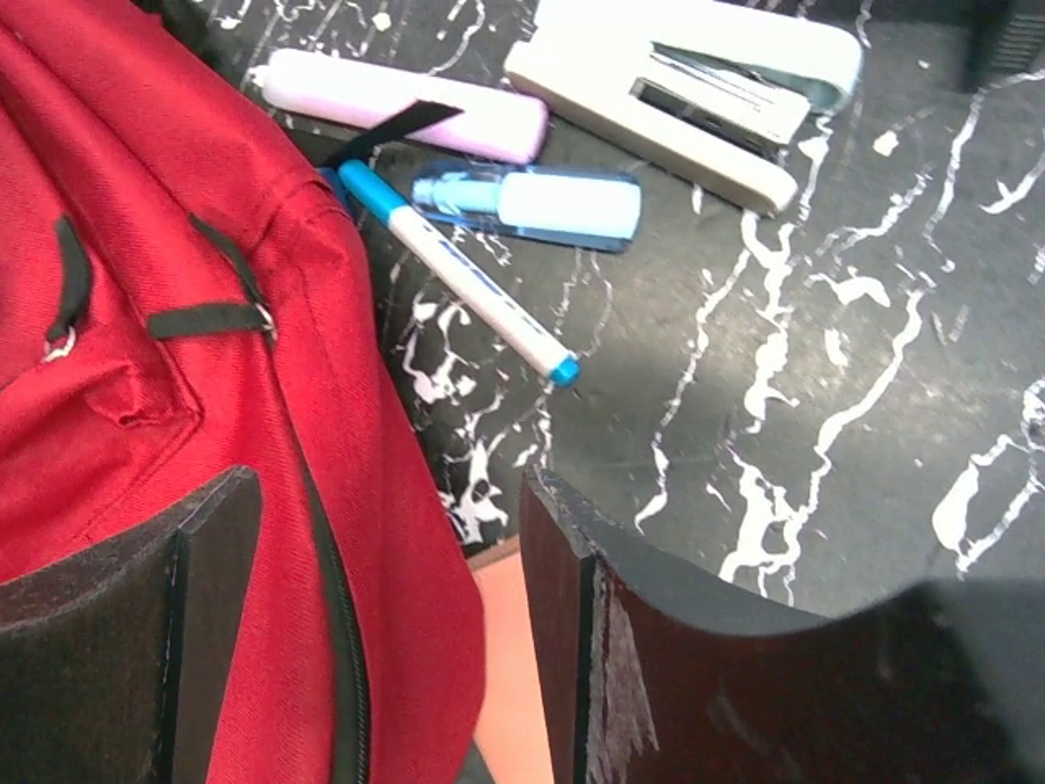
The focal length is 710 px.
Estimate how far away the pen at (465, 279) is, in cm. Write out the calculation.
True size: about 12.4 cm
Edge pixels: (342, 165), (574, 380)
Size in pixels = sqrt((574 - 342)^2 + (380 - 165)^2) = 316 px
Depth = focal length * true size / size in pixels = 710 * 12.4 / 316 = 27.9 cm
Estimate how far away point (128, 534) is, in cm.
10.3
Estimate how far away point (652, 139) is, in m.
0.23
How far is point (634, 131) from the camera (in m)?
0.23
